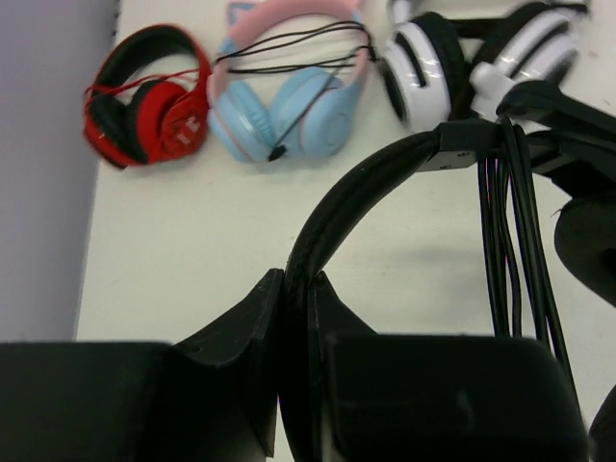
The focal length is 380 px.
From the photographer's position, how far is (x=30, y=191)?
454 mm

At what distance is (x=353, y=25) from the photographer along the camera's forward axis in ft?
1.27

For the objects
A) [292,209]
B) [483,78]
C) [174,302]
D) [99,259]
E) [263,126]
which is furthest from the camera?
[99,259]

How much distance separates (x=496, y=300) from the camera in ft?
0.49

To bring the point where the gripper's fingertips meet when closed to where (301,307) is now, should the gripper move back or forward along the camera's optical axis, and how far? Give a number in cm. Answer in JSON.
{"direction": "back", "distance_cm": 3.6}

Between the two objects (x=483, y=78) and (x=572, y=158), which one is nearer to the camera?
(x=572, y=158)

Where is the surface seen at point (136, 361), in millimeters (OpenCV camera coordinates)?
(-16, 11, 34)

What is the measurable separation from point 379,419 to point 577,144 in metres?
0.15

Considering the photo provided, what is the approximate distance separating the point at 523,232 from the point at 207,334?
0.11m

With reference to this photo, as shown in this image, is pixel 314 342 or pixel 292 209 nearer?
pixel 314 342

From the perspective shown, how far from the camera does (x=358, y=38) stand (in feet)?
1.28

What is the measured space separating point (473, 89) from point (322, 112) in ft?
0.40

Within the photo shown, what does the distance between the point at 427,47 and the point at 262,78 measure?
21.2 centimetres

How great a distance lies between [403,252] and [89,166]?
452 millimetres

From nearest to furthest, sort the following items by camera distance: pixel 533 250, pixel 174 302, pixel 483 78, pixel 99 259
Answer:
pixel 533 250 < pixel 483 78 < pixel 174 302 < pixel 99 259

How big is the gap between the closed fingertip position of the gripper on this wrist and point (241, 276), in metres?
0.27

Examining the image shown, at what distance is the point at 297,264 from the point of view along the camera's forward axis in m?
0.12

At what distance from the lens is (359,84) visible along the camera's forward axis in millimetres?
359

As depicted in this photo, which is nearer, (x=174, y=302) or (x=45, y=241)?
(x=174, y=302)

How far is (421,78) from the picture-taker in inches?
11.34

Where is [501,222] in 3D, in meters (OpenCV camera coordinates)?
(0.075, -0.005, 0.146)

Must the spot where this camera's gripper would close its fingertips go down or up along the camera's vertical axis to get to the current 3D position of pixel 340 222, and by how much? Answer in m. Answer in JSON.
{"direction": "up", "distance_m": 0.020}

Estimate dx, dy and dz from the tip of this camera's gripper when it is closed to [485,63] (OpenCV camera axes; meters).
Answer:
(0.129, -0.138, 0.113)

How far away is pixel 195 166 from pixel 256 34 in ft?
0.55

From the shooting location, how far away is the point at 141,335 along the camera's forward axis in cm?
43.2

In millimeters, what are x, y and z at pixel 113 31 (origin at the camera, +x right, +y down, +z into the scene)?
(-301, -311, 565)

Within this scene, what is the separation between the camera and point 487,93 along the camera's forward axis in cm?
27.8
